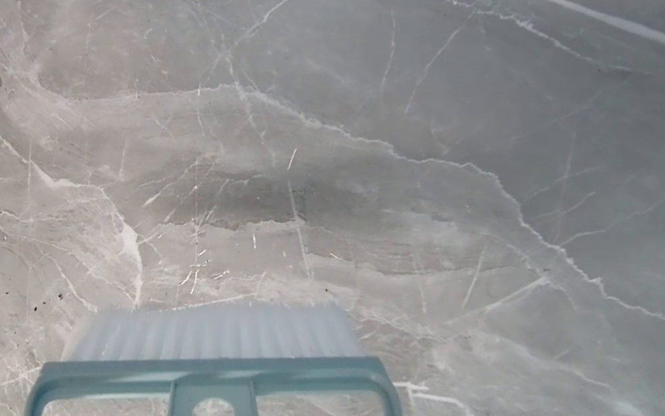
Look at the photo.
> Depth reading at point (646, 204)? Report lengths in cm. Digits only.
24.6
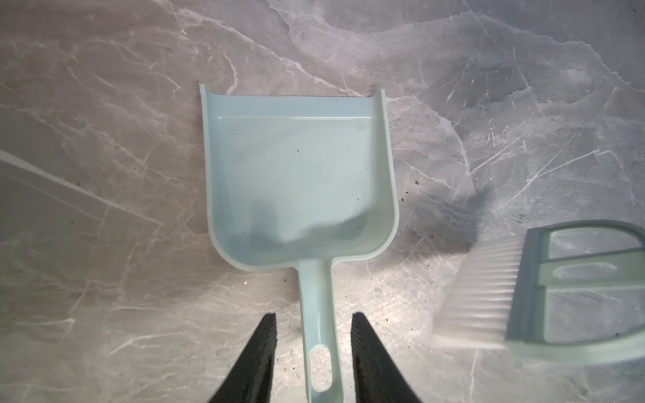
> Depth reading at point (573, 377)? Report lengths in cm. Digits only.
20.2
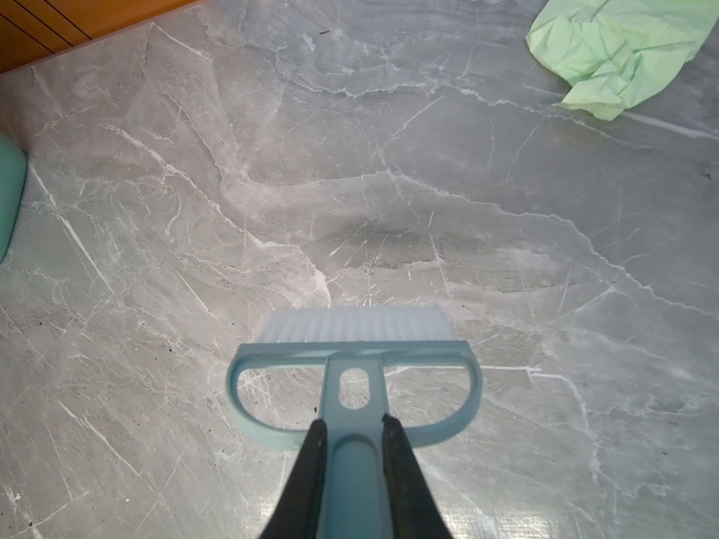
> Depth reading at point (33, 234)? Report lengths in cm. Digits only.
35.9
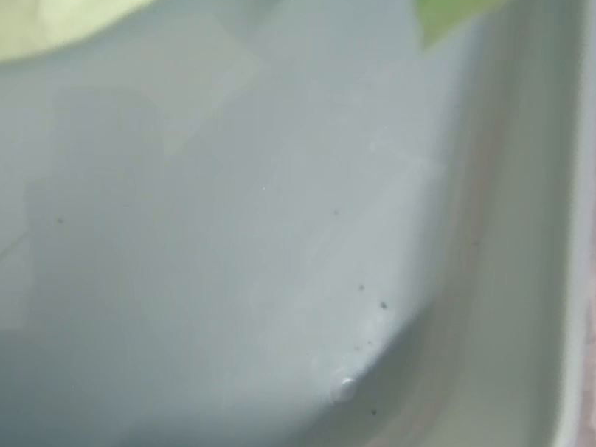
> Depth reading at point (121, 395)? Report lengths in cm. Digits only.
8.4
